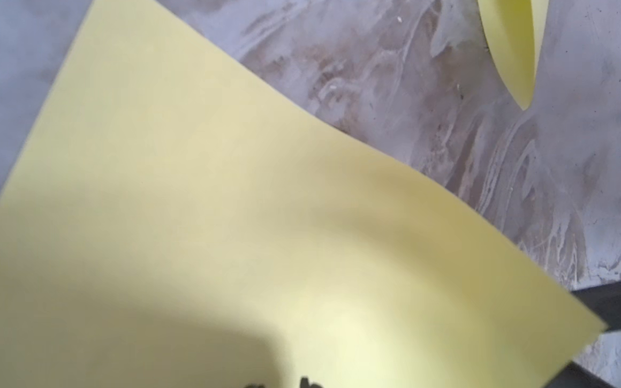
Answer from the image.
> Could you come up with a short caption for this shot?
Yellow paper held over a streaky, marbled surface.
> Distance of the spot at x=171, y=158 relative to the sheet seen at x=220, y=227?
1.8 cm
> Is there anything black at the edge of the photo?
Yes, there are dark parts at the lower right edge.
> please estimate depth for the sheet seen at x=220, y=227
8.2 cm
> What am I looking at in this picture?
A large, slightly curved piece of yellow paper fills much of the view above a greyish, brown-streaked surface, with another curled yellow piece near the top and dark gripper parts at the lower right edge.
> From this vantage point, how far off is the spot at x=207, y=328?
8.1 cm
